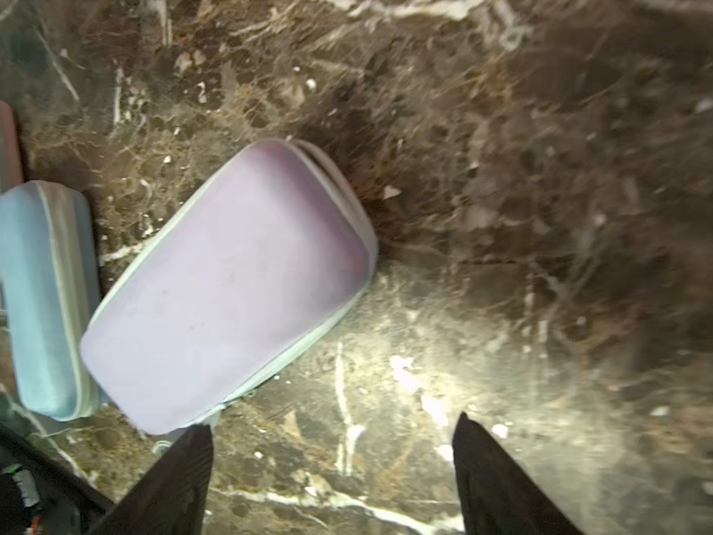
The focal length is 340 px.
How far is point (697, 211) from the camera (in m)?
0.119
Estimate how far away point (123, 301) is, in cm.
17.4
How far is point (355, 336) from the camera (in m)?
0.183
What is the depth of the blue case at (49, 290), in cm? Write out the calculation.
True span ≈ 17.1 cm
Endpoints: (36, 181), (66, 420)
Apparent span = sqrt((66 - 36)^2 + (420 - 181)^2) = 241 px
Distance from the camera = focal length * true span / apparent span = 340 * 17.1 / 241 = 24.1 cm
